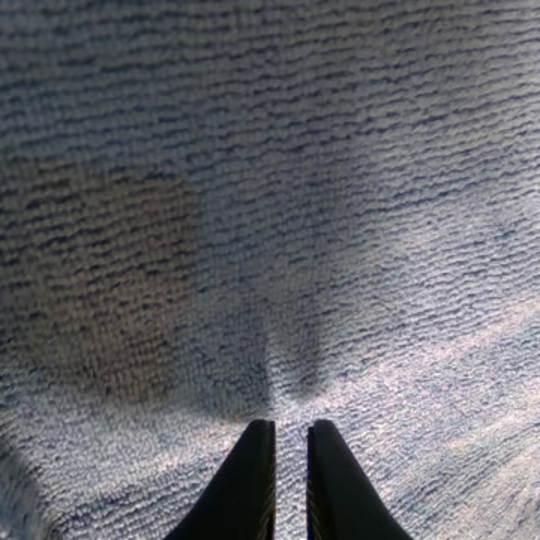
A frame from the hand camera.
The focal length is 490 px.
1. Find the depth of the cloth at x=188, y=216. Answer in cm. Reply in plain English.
About 7.5 cm from the camera.
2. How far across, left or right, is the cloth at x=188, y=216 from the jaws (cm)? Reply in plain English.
I'd say 1.4 cm left.
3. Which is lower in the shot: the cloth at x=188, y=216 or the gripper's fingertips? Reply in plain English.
The gripper's fingertips are lower in the shot.
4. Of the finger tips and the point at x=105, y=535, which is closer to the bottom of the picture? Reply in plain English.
The point at x=105, y=535 is nearer the bottom of the picture than the finger tips.
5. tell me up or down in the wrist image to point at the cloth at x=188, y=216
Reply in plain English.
Needs to go up.
